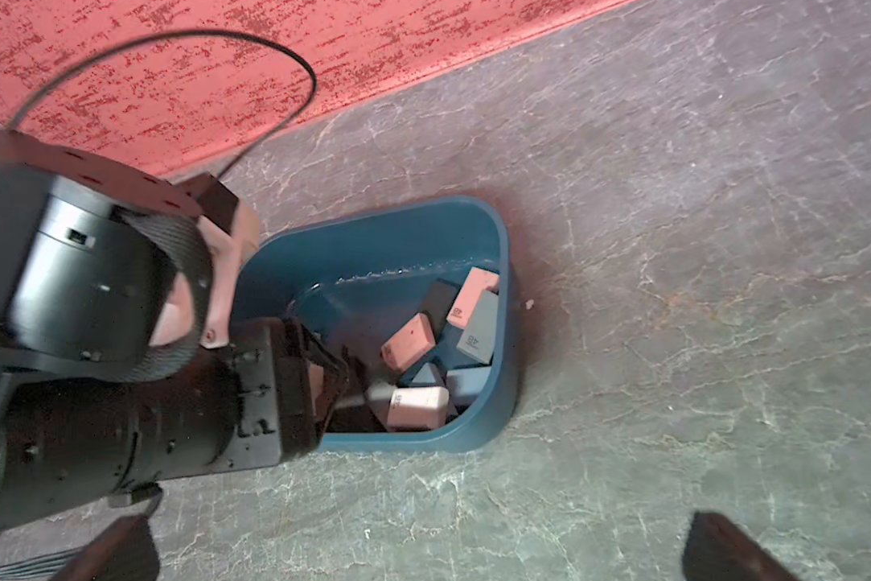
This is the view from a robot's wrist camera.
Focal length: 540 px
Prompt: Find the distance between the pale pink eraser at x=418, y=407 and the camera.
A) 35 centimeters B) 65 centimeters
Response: A)

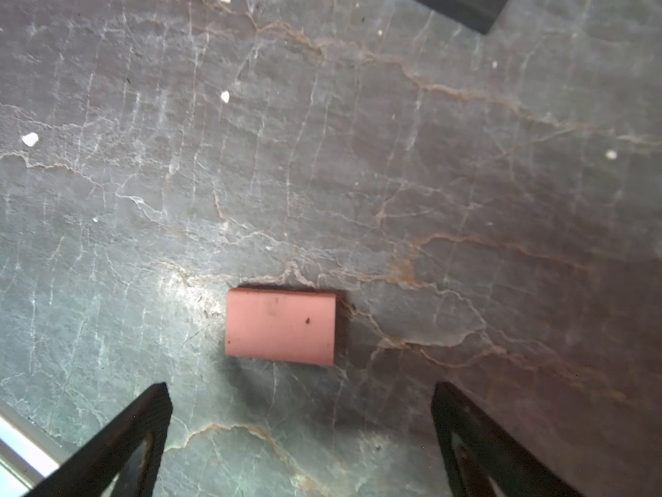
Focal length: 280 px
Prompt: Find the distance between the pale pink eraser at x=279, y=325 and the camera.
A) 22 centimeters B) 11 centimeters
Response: B)

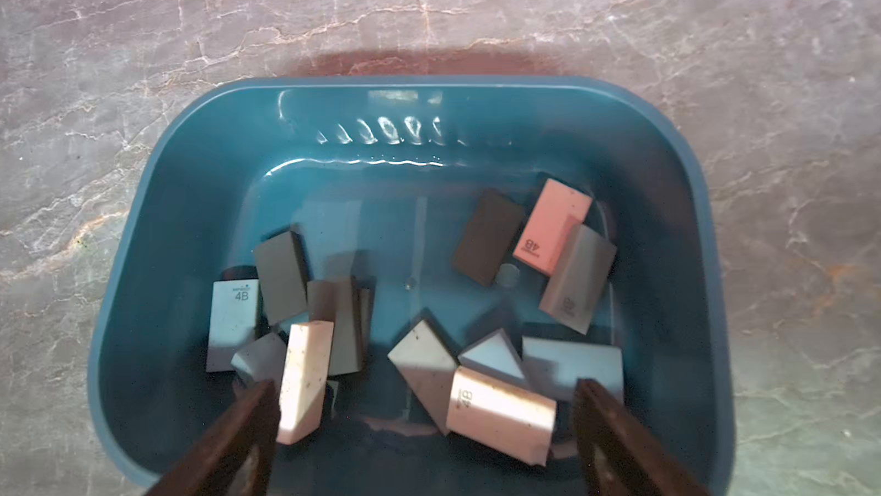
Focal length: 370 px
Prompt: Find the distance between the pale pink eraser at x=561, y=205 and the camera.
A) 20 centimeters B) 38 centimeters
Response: A)

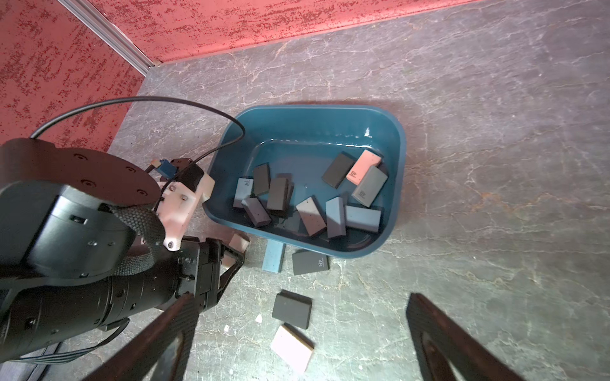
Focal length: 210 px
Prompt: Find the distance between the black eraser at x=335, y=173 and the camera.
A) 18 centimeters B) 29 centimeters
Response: B)

